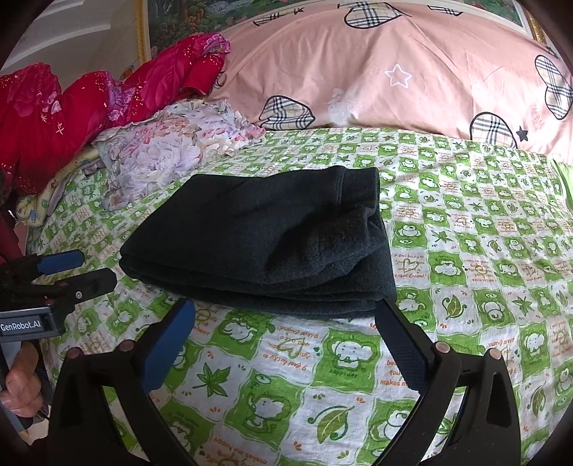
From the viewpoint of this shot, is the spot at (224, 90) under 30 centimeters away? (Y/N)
N
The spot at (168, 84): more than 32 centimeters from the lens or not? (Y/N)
Y
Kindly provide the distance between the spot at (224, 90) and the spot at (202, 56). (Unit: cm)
14.2
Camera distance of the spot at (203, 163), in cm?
48.5
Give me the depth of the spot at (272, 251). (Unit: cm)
15.0
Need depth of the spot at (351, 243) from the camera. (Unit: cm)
12.0
